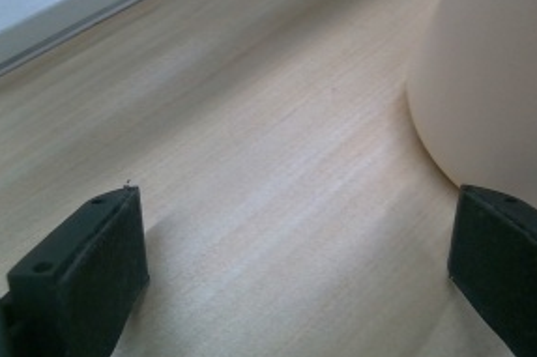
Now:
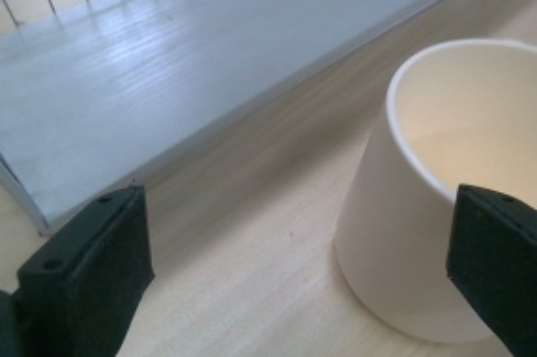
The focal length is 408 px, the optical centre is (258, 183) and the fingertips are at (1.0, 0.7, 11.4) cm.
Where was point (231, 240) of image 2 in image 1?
[242, 98]
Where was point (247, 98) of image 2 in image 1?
out of view
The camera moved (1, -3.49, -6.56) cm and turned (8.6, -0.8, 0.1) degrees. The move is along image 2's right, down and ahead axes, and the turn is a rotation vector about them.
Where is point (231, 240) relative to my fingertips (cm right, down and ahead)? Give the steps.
In image 1: (242, 98)
Lens distortion: small
Corrected for the turn = (242, 98) rotated by (-8.6, 0.8, -0.1) degrees = (248, 160)
Parallax in y = 160 - 240 = -80 px
Pixels from centre = 160 - 183 = -23 px
Depth = (focal length × move down - pixels from centre × move ahead) / parallax = (408 × (-3.49) - (-23) × (-6.56)) / (-80) = (-1423.92 - 150.88) / (-80) = -1574.8 / (-80) = 19.7 cm
Right of the camera = (x - centre x) × depth / focal length = (231 - 258) × 19.7 / 408 = -1.3 cm
Down from the camera = (y - centre y) × depth / focal length = (240 - 183) × 19.7 / 408 = 2.8 cm
Offset = (right, down, depth) - fingertips = (-1.3, 2.8, 19.7) - (1.0, 0.7, 11.4) = (-2.3, 2.1, 8.3) cm
Between the fingers? no
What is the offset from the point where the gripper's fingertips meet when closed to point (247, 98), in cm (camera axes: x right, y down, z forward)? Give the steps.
In image 1: out of view, so can't triangulate
Estimated depth ≈ 23.2 cm
Right of the camera = (x - centre x) × depth / focal length = (247 - 258) × 23.2 / 408 = -0.6 cm
Down from the camera = (y - centre y) × depth / focal length = (98 - 183) × 23.2 / 408 = -4.8 cm
Offset = (right, down, depth) - fingertips = (-0.6, -4.8, 23.2) - (1.0, 0.7, 11.4) = (-1.6, -5.5, 11.8) cm
Between the fingers? no
